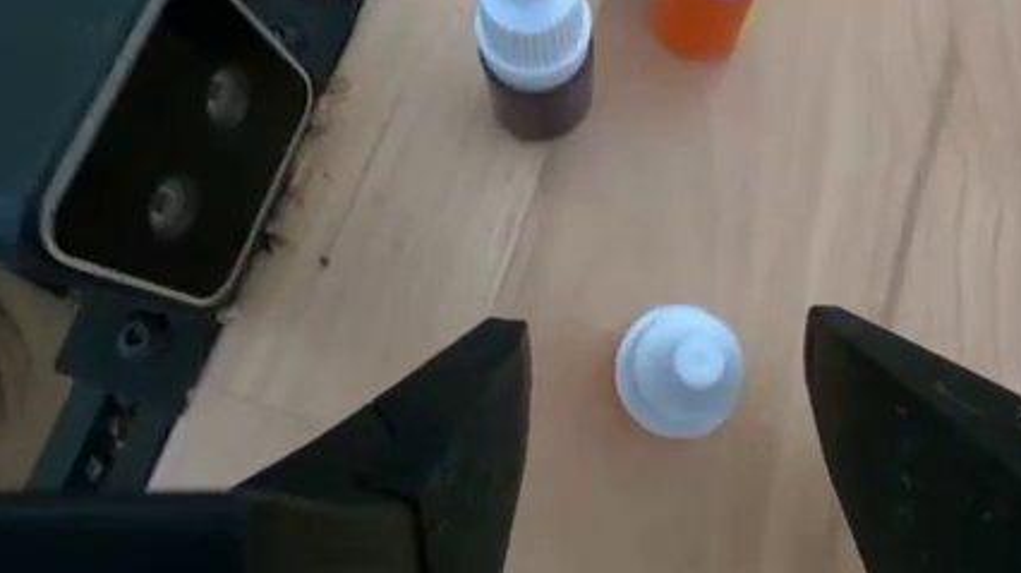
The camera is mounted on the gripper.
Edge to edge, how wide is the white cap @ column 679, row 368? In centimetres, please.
About 1.6 cm, judging by the image.
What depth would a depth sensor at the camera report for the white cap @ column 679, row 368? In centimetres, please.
9.3 cm or so.
